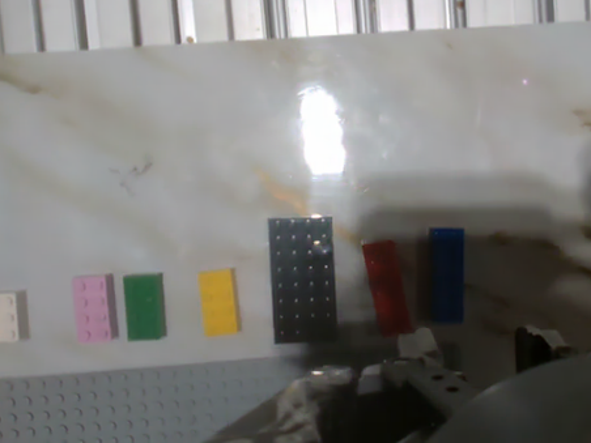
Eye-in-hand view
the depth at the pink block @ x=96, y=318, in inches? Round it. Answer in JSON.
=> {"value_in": 11}
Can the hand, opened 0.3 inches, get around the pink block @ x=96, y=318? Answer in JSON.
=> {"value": false}
